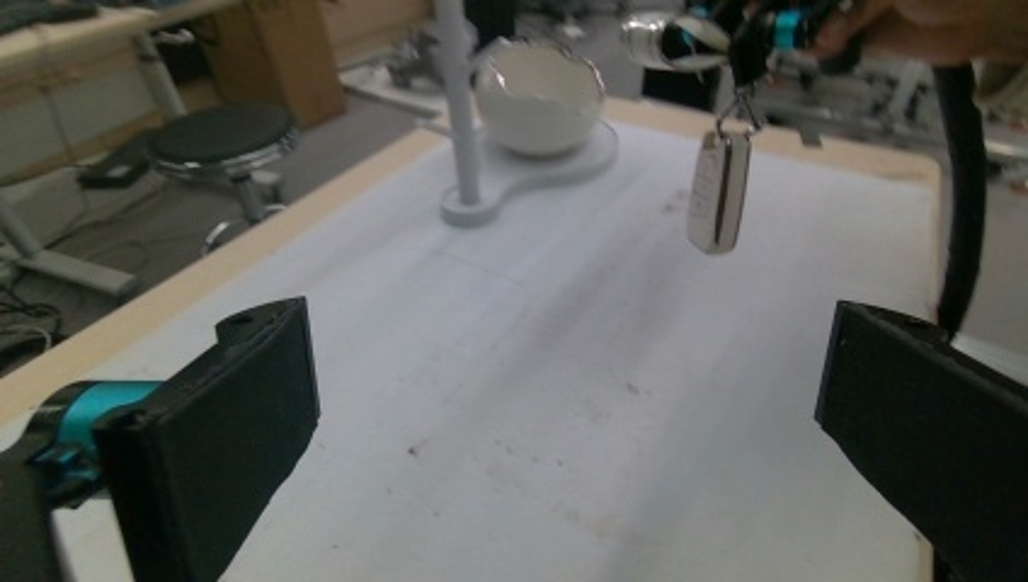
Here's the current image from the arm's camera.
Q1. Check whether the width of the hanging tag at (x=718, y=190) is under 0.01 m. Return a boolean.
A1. false

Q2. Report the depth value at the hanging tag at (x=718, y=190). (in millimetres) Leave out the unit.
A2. 267

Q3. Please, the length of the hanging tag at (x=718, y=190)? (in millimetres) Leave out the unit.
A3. 63

